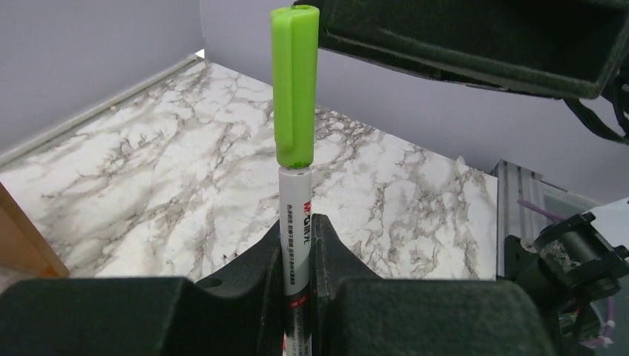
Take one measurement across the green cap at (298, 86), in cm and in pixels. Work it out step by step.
Real size ~ 1.1 cm
Edge pixels: (273, 86), (315, 86)
Apparent size = 315 - 273 = 42 px
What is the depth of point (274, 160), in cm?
56.6
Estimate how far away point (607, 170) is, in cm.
61.3
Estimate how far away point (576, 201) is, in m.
0.642
